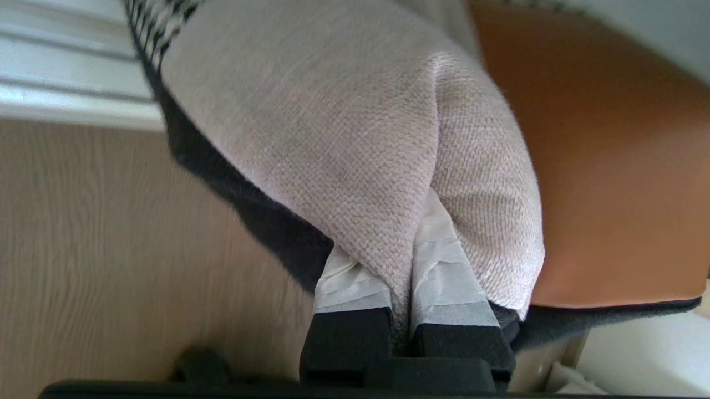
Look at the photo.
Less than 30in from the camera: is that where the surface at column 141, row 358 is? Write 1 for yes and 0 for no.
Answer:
1
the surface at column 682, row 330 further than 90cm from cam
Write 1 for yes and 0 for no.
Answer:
1
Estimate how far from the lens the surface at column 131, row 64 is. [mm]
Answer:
385mm
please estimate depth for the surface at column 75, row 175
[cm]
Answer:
43.1cm
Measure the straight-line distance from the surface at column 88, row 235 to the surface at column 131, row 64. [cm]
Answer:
22.7cm
